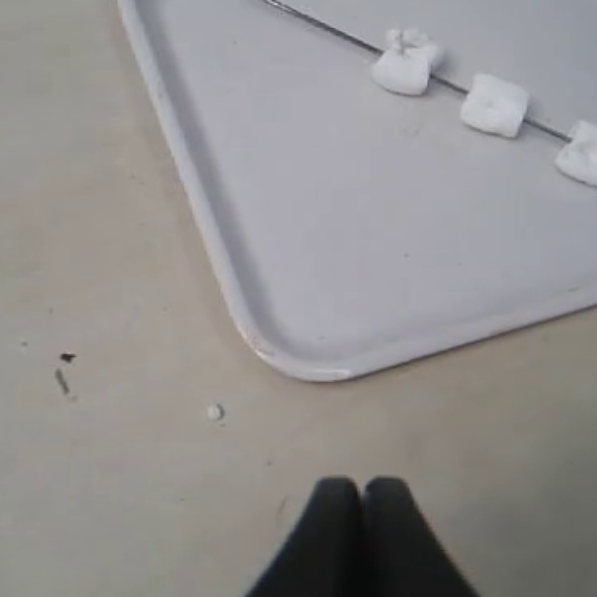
**In the camera image, which side of the gripper is the skewer located at x=555, y=132 on: left or right?**
right

**Is the tray located at x=377, y=234 located at a straight-line distance of at most 50 cm from the gripper's fingertips? True or false?**
true

**Answer down or up: on screen, which way is the tray located at x=377, y=234 from the skewer located at x=555, y=132?**
down

